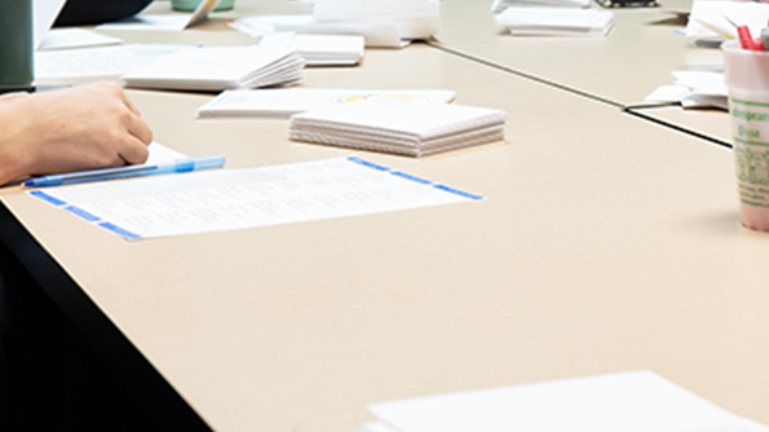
Give me the width of the blue pen located at 128,171, please. 0.01 meters
Length of the blue pen located at 128,171 (longest side)? 0.15 meters
depth from camera for the blue pen located at 128,171 1.85 meters
